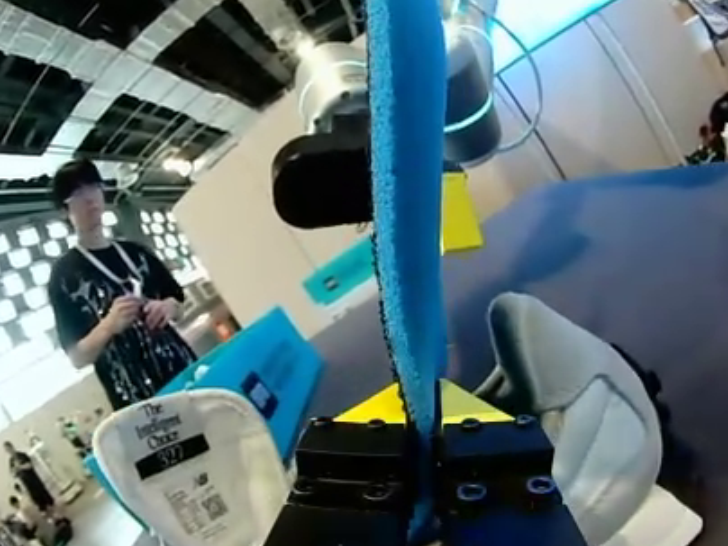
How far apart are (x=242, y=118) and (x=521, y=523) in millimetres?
7914

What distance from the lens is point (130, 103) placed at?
5.51 metres

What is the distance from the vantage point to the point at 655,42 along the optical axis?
1.67 meters

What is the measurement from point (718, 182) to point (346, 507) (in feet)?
1.49

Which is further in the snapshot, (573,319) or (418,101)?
(573,319)

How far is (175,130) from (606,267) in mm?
8192

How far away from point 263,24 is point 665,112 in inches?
228.20

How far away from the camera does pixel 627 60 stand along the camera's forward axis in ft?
4.13

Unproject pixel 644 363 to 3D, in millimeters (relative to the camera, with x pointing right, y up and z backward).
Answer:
(175, -64, -191)

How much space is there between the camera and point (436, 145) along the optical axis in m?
0.07

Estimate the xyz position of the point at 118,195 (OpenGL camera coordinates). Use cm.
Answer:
(-563.0, 153.8, -718.1)

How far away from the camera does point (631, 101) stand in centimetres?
183.8

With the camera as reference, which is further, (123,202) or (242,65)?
(123,202)

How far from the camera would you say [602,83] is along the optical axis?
185.7cm

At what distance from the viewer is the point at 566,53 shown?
73.12 inches

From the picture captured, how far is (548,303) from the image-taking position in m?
0.36

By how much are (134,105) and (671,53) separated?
7.71 m

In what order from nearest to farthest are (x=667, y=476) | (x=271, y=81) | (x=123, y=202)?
(x=667, y=476)
(x=271, y=81)
(x=123, y=202)

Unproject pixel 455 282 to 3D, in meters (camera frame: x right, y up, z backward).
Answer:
(0.157, -0.017, -0.649)

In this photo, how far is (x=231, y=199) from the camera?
8.101 feet

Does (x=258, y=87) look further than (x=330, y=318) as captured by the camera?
Yes

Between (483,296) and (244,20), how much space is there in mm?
6643

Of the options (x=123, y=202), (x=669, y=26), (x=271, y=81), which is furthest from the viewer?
(x=123, y=202)
